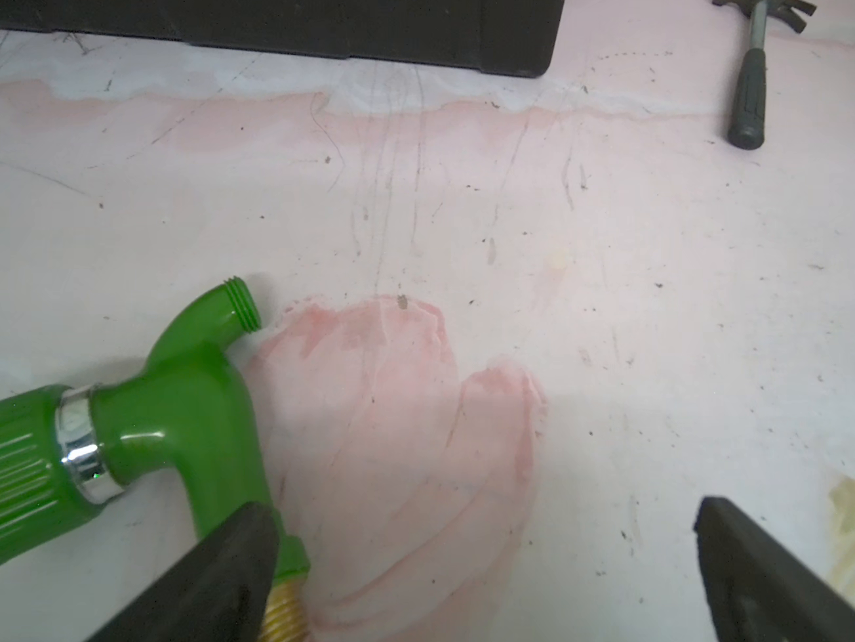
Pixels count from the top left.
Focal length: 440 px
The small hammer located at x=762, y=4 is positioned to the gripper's right.
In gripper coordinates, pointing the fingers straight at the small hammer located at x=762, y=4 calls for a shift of 19.4 cm to the right and 10.7 cm up.
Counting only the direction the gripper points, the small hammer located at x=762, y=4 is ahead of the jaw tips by 29.1 cm.
